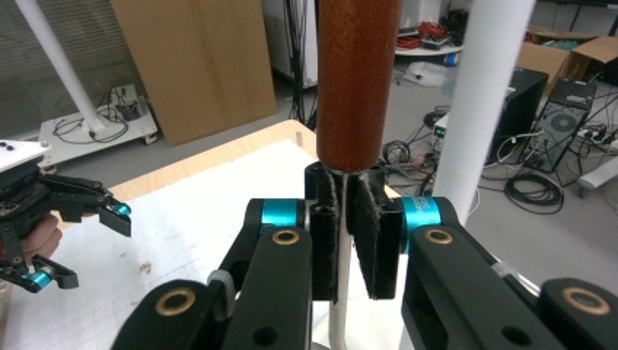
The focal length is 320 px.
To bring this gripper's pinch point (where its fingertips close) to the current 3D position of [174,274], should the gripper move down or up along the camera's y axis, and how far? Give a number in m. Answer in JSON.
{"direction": "down", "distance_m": 0.135}

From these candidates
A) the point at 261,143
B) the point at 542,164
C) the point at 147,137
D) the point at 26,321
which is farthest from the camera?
the point at 147,137

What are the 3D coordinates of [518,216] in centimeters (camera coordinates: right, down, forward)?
(87.0, 17.7, 131.2)

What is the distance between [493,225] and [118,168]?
190.9 cm

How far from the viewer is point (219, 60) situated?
5.949ft

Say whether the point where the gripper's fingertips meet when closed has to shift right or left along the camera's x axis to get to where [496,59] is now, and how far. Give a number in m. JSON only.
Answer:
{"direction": "right", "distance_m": 0.055}

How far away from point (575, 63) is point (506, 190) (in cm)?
122.2

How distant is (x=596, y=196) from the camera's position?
4.457ft

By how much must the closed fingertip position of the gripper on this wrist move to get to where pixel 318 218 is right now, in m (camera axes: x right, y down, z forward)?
(-0.007, 0.004, -0.032)

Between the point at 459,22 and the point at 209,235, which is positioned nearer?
the point at 209,235

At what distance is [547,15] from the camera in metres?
2.460

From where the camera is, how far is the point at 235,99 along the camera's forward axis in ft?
6.515

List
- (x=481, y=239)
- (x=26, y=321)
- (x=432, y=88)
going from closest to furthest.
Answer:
(x=26, y=321) → (x=481, y=239) → (x=432, y=88)

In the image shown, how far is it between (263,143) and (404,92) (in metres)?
1.868

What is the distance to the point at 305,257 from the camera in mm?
62

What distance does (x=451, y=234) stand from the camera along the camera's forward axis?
0.228 ft

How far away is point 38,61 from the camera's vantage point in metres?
2.009

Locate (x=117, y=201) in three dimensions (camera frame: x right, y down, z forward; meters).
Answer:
(-0.217, 0.032, 0.356)

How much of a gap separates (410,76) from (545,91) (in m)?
0.923

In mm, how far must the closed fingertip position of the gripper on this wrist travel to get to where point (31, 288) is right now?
301

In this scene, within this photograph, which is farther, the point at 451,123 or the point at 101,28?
the point at 101,28

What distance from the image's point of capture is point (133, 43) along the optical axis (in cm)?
155.9

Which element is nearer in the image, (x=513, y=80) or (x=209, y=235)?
(x=209, y=235)

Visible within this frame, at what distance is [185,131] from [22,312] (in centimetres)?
161.2

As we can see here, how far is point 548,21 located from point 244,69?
7.893 ft

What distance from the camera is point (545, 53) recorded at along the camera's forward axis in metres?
1.944

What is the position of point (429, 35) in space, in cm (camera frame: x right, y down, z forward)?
(98.2, -113.3, 258.2)
